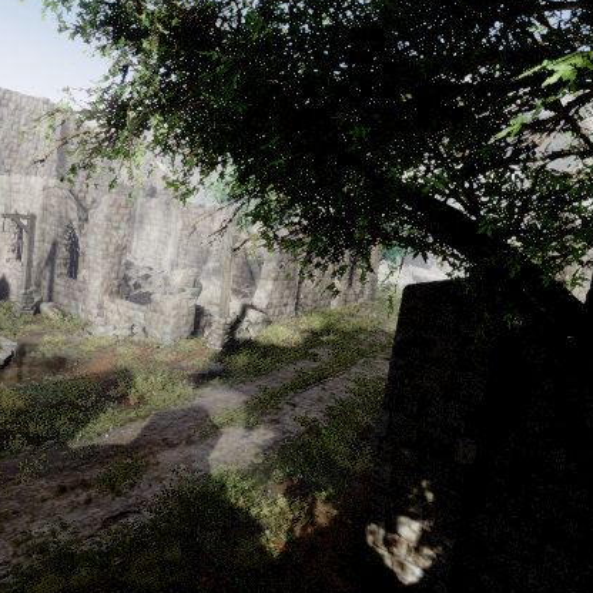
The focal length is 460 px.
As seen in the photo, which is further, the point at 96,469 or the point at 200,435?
the point at 200,435

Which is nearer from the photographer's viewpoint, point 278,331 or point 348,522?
point 348,522

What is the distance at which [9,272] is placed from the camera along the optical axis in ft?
79.6

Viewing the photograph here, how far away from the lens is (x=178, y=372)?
14.5 m

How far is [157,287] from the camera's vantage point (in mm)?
29157

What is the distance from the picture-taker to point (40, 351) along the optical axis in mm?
14892

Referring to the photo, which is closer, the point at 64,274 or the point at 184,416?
the point at 184,416

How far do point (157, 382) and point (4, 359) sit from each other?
15.6ft

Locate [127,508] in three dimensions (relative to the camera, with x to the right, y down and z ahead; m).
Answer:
(-3.01, 3.71, 8.10)

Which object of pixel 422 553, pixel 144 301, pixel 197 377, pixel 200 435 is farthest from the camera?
pixel 144 301

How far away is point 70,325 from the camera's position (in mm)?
17838

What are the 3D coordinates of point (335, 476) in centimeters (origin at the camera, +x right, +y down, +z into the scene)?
(77, 385, 1040)

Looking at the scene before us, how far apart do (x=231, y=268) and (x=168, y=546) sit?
1130cm

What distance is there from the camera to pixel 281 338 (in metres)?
20.8

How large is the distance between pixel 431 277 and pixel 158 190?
143 ft

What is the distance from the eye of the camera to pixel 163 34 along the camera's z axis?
324 centimetres

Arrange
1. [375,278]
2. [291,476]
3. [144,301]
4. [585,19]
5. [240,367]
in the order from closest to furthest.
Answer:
[585,19]
[291,476]
[240,367]
[144,301]
[375,278]

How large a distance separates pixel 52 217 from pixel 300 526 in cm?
1989

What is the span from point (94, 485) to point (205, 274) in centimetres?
2659

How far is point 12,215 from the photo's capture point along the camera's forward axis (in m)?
18.8

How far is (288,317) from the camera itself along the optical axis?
1003 inches

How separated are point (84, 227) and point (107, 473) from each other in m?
15.5

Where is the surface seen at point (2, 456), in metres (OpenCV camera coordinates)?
(-5.98, 3.24, 8.93)
